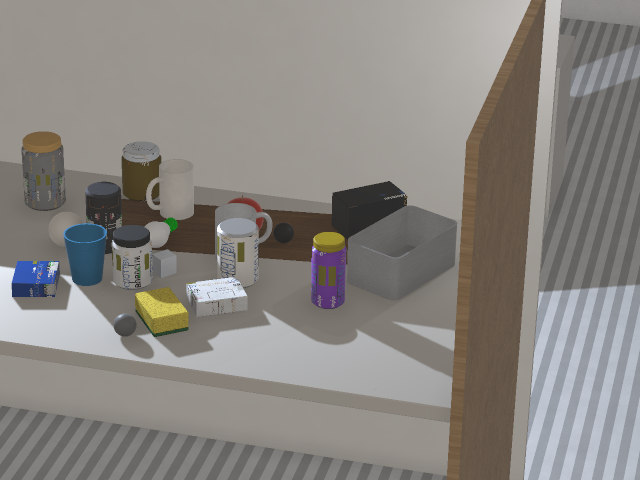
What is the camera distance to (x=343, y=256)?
128.76 inches

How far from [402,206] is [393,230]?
0.348ft

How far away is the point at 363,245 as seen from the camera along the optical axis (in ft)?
11.178

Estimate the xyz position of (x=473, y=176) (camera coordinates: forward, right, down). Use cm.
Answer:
(281.9, 23.2, -9.6)

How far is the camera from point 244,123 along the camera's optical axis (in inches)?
156.10

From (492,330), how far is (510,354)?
0.348 meters

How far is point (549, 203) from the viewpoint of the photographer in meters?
5.400

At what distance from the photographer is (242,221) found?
3.368 meters

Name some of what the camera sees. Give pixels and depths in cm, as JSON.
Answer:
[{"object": "block", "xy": [164, 263], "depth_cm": 339.4}, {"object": "bin", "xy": [396, 242], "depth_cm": 349.5}]

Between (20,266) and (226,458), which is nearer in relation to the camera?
(20,266)

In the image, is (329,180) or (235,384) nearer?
(235,384)

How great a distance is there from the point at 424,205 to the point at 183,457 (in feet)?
2.802

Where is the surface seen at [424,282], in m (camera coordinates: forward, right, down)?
(3.393, 0.190, 0.077)

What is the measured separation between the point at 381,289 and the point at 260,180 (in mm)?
746

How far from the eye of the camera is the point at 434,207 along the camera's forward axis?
3940mm

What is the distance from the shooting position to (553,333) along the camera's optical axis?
481.8 cm

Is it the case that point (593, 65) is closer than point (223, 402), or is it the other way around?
point (223, 402)

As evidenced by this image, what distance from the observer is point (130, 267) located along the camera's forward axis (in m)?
3.333
